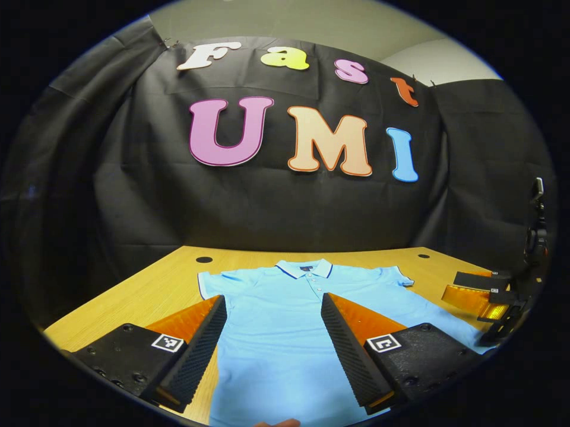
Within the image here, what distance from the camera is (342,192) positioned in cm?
67.1

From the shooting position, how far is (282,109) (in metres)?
0.629

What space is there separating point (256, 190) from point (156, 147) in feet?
1.456

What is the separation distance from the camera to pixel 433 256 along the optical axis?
22.09 inches

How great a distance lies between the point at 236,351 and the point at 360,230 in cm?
62.7

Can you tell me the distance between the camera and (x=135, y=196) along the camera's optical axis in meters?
0.557

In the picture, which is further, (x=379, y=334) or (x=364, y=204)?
(x=364, y=204)

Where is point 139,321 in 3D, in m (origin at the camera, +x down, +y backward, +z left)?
(0.204, -0.193, 0.241)

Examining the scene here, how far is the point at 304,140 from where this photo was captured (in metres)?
0.647

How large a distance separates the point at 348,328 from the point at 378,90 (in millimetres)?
1062

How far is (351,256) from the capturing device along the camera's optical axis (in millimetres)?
633

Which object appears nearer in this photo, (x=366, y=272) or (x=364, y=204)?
(x=366, y=272)

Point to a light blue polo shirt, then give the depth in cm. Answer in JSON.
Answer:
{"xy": [282, 332], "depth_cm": 23.7}

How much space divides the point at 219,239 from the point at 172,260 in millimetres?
197

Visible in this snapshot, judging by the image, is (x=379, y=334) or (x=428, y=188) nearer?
(x=379, y=334)

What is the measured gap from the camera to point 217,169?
622 mm

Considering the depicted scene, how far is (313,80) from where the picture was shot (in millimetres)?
636

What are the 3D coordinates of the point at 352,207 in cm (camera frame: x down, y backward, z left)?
(-2.7, -67.6, -25.1)

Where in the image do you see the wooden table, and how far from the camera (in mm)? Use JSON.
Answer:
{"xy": [158, 290], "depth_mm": 309}
